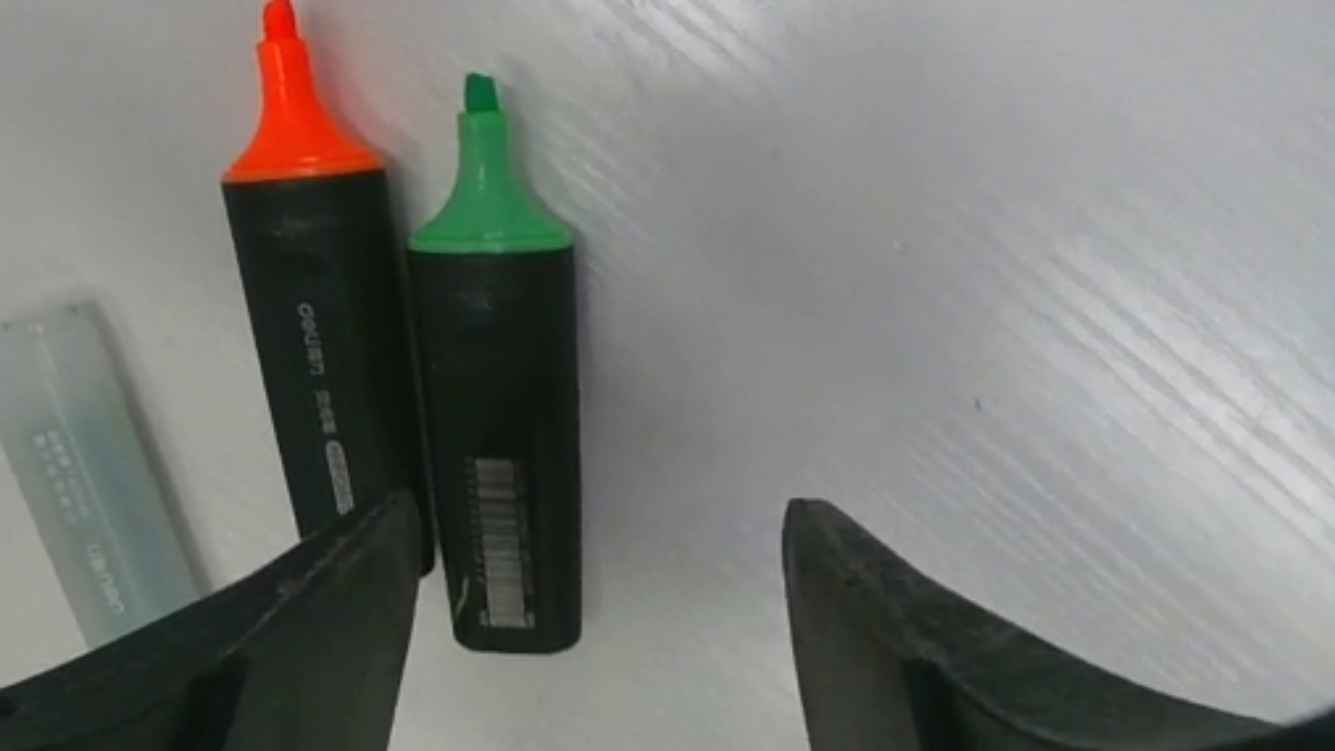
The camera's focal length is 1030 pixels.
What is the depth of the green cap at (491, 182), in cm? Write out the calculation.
True span ≈ 2.7 cm
Edges: (491, 77), (491, 251)
Span in pixels = 251 - 77 = 174 px
Depth = focal length * true span / span in pixels = 1030 * 2.7 / 174 = 16.0 cm
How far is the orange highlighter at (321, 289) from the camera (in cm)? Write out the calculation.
True span ≈ 2.5 cm
Edges: (247, 304), (397, 274)
Span in pixels = sqrt((397 - 247)^2 + (304 - 274)^2) = 153 px
Depth = focal length * true span / span in pixels = 1030 * 2.5 / 153 = 16.8 cm
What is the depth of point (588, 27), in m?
0.164
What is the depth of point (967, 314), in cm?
16.8
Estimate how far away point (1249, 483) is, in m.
0.170
